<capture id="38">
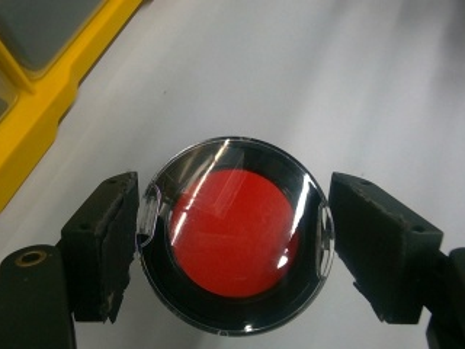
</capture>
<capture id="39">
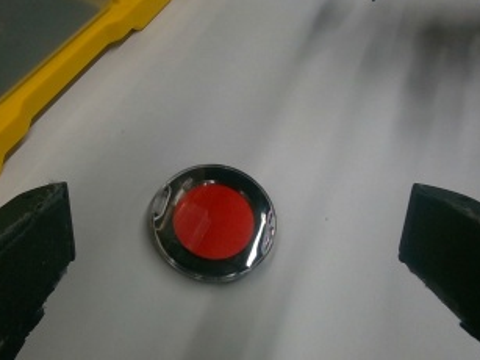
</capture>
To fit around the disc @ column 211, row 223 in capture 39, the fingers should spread 0.063 m.
